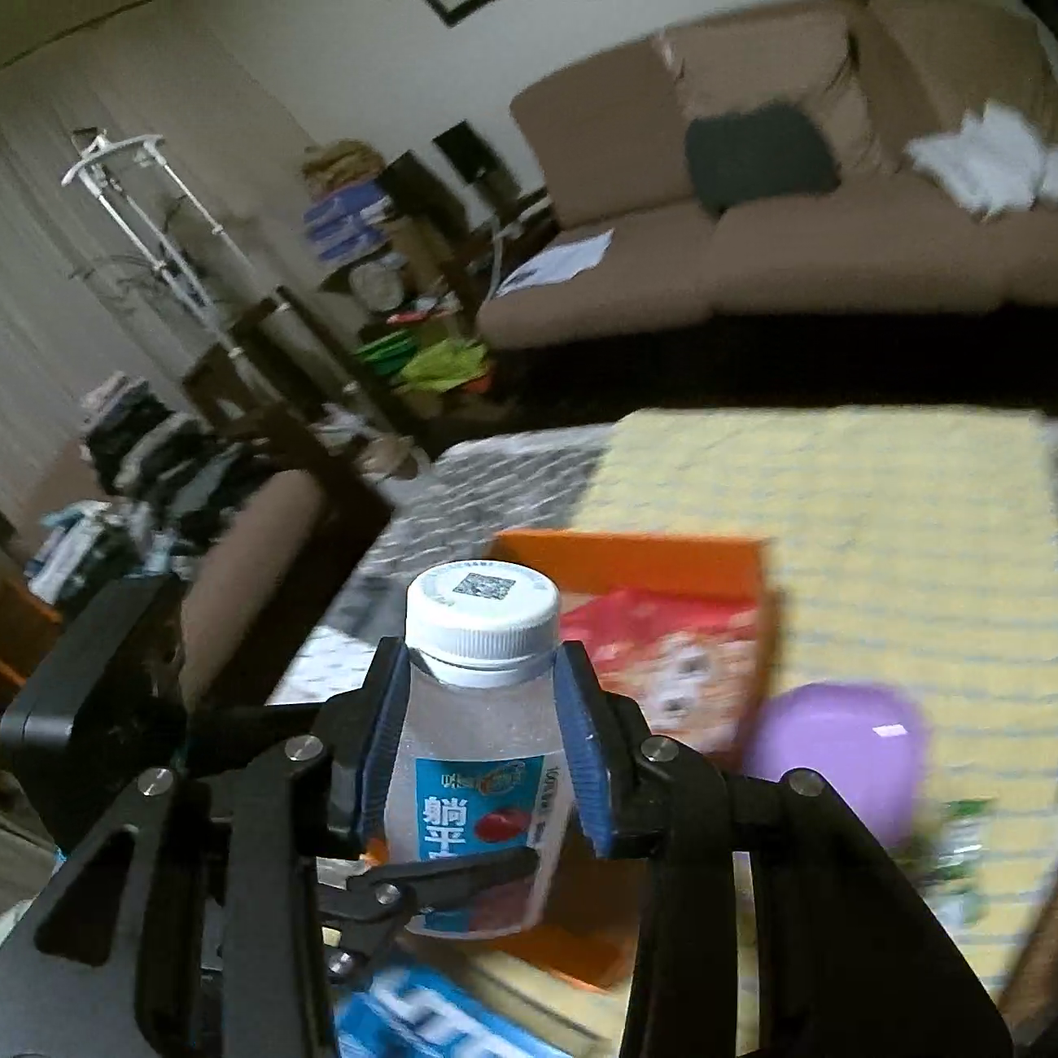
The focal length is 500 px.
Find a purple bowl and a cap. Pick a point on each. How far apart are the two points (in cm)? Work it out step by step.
Purple bowl: at (863, 736), depth ≈ 25.7 cm
Cap: at (479, 622), depth ≈ 12.2 cm
Gap across the image ≈ 30.1 cm
Depth gap = 25.7 − 12.2 = 13.5 cm
Total distance = √(gap across the image² + depth gap²) = √(30.1² + 13.5²) = 33.0 cm
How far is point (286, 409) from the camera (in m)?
1.410
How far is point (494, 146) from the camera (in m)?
1.440
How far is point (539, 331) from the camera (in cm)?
107.1
